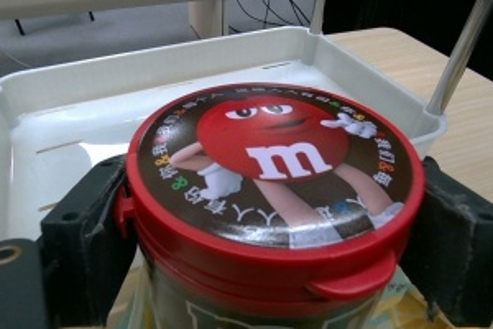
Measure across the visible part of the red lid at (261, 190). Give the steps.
True size ≈ 5.7 cm
Edge pixels: (128, 176), (417, 208)
Apparent size = √((417 - 128)² + (208 - 176)²) = 291 px
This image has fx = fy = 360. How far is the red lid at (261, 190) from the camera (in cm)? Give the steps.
Depth = focal length × true size / apparent size = 360 × 5.7 / 291 = 7.1 cm
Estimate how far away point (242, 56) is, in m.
0.382
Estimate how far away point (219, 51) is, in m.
0.369
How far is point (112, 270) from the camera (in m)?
0.078
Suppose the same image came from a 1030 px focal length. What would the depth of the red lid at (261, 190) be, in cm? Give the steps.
Depth = focal length × true size / apparent size = 1030 × 5.7 / 291 = 20.2 cm
